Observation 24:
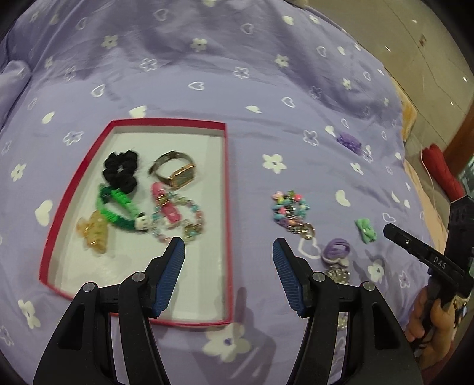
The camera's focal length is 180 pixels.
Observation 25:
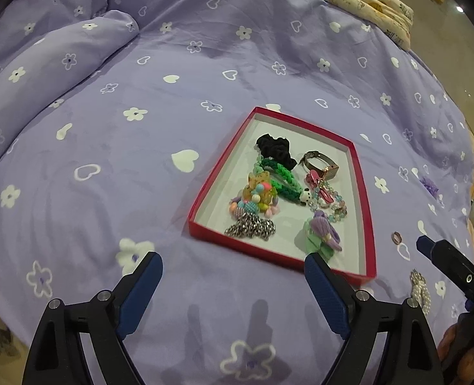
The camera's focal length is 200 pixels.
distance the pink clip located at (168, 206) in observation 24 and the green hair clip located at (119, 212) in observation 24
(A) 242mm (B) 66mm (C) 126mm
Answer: B
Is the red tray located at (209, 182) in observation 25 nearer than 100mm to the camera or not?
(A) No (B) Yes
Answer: A
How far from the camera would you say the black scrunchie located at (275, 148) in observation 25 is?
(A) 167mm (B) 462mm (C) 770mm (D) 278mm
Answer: D
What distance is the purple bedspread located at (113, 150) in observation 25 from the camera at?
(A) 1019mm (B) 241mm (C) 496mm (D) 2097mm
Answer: B
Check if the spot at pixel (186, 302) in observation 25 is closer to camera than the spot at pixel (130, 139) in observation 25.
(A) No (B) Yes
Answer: B
